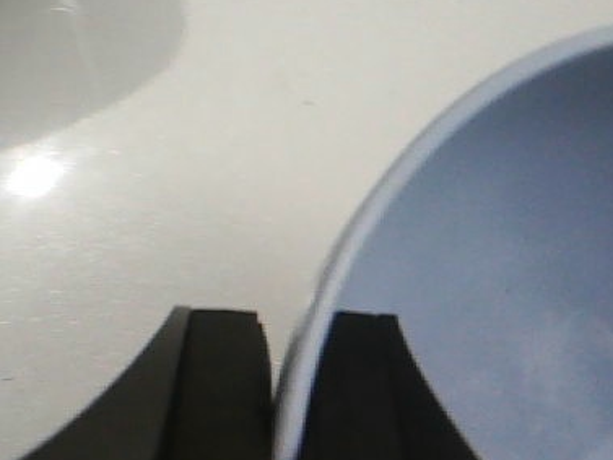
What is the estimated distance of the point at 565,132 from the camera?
145 mm

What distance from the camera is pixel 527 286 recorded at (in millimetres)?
160

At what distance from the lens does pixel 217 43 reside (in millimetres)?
370

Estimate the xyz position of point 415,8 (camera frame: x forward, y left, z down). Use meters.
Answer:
(0.379, -0.052, -0.106)

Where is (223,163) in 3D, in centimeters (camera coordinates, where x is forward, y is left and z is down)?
(34.9, 3.7, -2.9)

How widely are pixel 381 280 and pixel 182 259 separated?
0.661 ft

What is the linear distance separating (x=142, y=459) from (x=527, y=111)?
0.092m

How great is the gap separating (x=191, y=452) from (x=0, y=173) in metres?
0.290

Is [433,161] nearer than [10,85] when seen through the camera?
Yes

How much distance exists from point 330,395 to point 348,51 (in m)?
0.295

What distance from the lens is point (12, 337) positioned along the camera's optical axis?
1.054ft

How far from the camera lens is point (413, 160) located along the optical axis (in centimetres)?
13.5

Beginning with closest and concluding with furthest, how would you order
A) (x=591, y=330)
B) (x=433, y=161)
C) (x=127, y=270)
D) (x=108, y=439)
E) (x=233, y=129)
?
(x=108, y=439), (x=433, y=161), (x=591, y=330), (x=127, y=270), (x=233, y=129)

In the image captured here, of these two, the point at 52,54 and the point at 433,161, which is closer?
the point at 433,161

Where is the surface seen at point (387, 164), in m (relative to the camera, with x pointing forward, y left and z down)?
(0.352, -0.036, -0.029)

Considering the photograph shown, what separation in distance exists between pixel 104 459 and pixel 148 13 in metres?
0.327

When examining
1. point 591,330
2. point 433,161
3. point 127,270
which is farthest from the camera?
point 127,270

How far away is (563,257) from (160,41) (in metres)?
0.260

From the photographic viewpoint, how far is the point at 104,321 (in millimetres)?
324

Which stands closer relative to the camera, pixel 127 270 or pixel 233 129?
pixel 127 270

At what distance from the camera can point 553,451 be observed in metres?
0.164

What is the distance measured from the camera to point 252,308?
1.076 feet

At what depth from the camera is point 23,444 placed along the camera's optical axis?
30.8cm
